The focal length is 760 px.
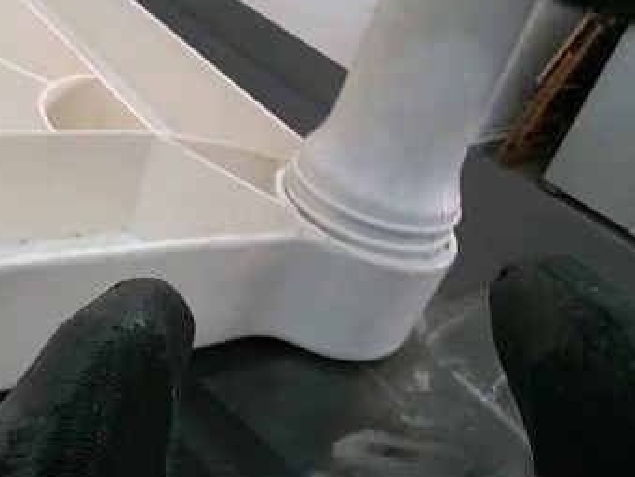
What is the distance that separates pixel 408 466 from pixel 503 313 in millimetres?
121

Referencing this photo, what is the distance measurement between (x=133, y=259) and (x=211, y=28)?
32.9 cm

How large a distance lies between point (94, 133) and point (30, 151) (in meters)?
0.02

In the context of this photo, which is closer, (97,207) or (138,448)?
(138,448)

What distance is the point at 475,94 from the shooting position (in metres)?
0.20

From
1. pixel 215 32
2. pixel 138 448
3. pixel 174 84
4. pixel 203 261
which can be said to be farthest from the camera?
pixel 215 32

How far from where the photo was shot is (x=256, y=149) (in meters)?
0.23

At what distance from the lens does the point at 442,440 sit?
0.726ft

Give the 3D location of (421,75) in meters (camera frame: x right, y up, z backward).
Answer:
(0.027, 0.042, -0.197)

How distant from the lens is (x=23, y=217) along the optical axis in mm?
205

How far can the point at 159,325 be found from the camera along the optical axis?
0.09 metres

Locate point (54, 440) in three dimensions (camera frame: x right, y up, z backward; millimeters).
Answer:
(-22, -17, -65)

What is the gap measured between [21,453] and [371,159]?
155 mm

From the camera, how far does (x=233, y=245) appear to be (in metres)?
0.19

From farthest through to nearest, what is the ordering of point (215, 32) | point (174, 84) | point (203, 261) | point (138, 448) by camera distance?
point (215, 32) > point (174, 84) > point (203, 261) > point (138, 448)

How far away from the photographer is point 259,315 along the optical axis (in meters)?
0.22

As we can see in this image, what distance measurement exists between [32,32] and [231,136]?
0.285 feet

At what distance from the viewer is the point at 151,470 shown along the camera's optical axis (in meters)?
0.08

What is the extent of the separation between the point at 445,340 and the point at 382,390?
4.3 cm

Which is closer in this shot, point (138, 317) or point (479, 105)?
point (138, 317)

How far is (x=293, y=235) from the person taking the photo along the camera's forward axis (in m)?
0.21

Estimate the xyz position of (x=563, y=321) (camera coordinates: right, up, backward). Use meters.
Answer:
(0.026, -0.009, -0.083)

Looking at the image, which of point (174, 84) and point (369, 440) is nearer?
point (369, 440)
